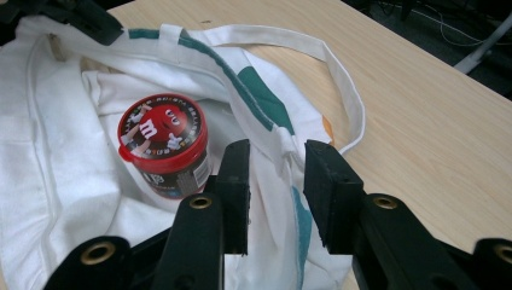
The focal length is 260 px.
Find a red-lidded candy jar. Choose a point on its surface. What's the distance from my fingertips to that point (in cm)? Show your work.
Where the fingertips would meet: at (276, 160), depth: about 11.2 cm
Red-lidded candy jar: at (164, 145), depth: about 18.5 cm
Forward = object depth - fingertip depth = 18.5 - 11.2 = 7.3 cm
Right of the fingertips: about -7.3 cm
Down from the fingertips: about -0.6 cm
Total distance = sqrt(forward^2 + right^2 + down^2) = sqrt(7.3^2 + (-7.3)^2 + (-0.6)^2) = 10.3 cm
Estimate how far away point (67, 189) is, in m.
0.21
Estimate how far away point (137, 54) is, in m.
0.27
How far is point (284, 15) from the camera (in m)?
0.41
